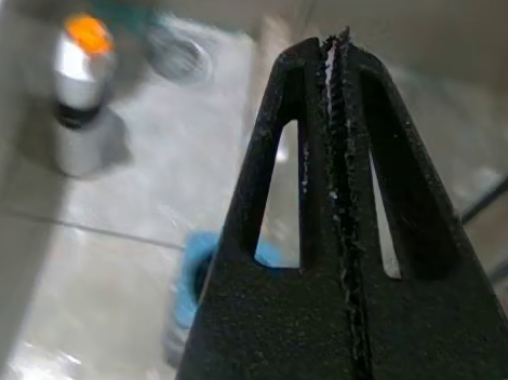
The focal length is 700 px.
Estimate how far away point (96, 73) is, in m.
0.73
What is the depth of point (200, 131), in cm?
97.6
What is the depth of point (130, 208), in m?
0.89
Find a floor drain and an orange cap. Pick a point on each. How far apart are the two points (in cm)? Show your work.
Floor drain: pixel (179, 59), depth: about 103.2 cm
Orange cap: pixel (88, 32), depth: about 70.3 cm
Gap in the image plane: about 5.7 cm
Depth gap = 103.2 - 70.3 = 32.9 cm
Total distance = sqrt(gap in the image plane^2 + depth gap^2) = sqrt(5.7^2 + 32.9^2) = 33.4 cm
